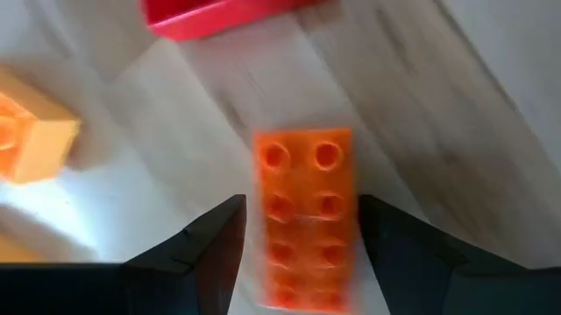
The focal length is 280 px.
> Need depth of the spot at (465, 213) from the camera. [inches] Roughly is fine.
Roughly 4 in.
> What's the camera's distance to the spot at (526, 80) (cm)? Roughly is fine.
I'd say 9 cm.
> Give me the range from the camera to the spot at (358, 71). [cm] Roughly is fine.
Its depth is about 10 cm.
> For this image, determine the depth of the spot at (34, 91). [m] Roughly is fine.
It's about 0.13 m away.
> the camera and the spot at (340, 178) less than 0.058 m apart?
no
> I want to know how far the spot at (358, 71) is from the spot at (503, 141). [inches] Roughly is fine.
It comes to 2 in.
